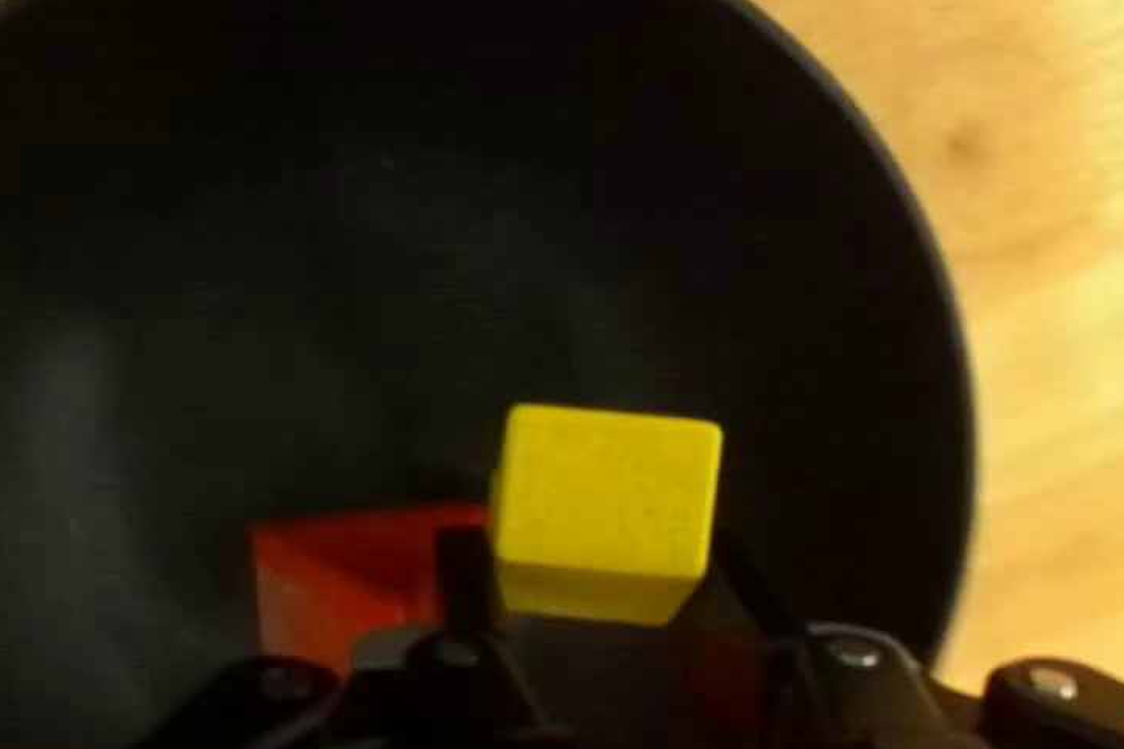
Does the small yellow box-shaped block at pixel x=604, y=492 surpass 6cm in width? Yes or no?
No

